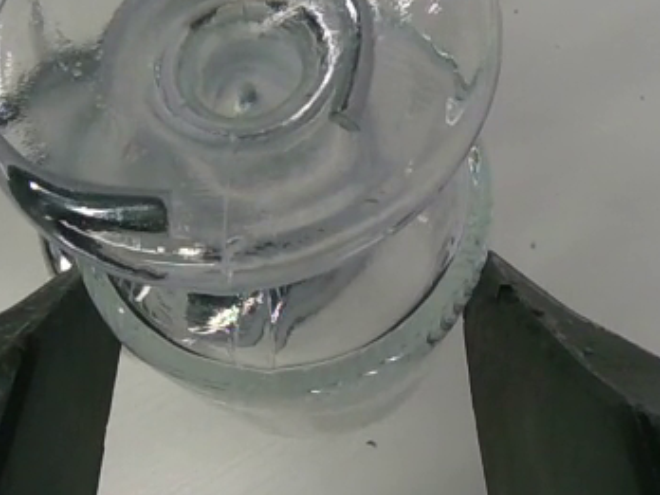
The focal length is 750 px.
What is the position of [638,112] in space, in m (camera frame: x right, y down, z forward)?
(0.132, -0.058, 0.316)

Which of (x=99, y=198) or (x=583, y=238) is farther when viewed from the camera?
(x=583, y=238)

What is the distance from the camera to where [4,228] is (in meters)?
0.33

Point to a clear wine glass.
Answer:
[232,90]

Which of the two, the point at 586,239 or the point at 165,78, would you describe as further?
the point at 586,239

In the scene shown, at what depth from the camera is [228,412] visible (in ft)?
0.95

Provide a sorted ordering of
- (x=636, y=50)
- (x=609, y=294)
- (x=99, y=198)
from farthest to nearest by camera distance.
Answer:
1. (x=636, y=50)
2. (x=609, y=294)
3. (x=99, y=198)

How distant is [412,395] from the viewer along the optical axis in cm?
28.6

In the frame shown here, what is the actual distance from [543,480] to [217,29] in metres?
0.07

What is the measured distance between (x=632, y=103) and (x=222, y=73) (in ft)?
0.90

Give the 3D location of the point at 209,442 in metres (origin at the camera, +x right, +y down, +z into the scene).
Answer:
(-0.046, 0.073, 0.288)

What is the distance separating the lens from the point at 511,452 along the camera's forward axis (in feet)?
0.40

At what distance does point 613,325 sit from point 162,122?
242 millimetres

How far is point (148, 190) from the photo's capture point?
0.269 feet

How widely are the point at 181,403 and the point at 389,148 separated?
9.06 inches

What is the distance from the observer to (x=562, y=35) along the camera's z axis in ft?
1.10

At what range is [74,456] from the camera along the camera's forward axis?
119mm

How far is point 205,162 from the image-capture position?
0.275 ft
